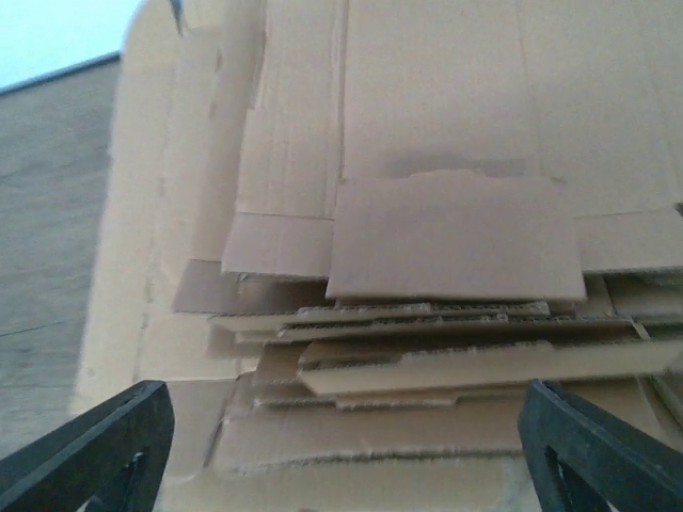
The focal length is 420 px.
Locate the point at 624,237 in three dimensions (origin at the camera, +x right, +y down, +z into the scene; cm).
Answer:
(10.3, -0.7, 14.9)

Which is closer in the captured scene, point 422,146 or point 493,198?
point 493,198

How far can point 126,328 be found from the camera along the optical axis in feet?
0.82

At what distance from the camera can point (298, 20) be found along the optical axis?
22.9cm

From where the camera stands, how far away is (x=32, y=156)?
13.23 inches

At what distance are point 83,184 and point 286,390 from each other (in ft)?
0.78

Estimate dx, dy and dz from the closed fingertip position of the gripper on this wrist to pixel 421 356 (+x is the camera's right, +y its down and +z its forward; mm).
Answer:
(26, -1, 44)

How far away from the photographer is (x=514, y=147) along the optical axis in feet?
0.57

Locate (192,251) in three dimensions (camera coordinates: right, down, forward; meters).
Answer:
(-0.072, -0.002, 0.203)

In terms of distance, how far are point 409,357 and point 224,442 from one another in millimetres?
94

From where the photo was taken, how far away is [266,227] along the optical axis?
0.18 meters

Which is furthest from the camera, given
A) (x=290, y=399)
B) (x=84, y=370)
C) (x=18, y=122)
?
(x=18, y=122)

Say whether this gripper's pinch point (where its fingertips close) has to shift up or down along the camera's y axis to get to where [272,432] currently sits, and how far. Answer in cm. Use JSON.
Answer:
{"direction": "down", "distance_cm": 3.8}

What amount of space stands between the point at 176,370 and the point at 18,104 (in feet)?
1.03

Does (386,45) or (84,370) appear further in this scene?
(84,370)

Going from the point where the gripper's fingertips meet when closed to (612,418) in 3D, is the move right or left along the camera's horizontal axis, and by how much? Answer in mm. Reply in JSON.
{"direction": "right", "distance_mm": 47}

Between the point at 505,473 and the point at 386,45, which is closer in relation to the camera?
the point at 505,473

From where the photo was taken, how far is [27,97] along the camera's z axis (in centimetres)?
36.5

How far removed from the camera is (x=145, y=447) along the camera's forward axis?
0.08m

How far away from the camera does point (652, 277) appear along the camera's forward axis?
149 millimetres

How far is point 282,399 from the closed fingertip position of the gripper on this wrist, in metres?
0.09

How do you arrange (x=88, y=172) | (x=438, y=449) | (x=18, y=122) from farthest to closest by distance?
(x=18, y=122)
(x=88, y=172)
(x=438, y=449)

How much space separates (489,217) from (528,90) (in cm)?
7.4

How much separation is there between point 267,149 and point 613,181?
14.7 centimetres

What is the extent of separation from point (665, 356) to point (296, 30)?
0.22m

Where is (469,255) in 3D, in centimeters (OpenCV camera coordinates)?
(4.6, 0.0, 14.8)

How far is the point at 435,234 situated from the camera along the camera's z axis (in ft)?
0.50
